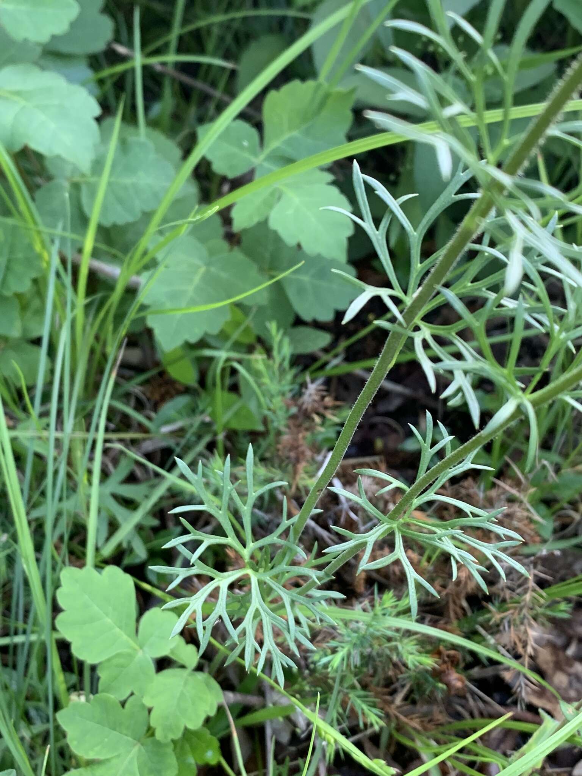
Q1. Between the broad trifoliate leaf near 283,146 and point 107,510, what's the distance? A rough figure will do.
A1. ~16 cm

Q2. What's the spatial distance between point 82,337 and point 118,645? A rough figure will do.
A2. About 12 cm.

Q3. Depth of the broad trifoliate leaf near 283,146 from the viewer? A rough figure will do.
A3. That's 33 cm.

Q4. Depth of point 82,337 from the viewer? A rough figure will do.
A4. 31 cm.

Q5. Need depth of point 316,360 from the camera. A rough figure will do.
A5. The depth is 36 cm.

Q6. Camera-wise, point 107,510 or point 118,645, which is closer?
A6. Point 118,645.

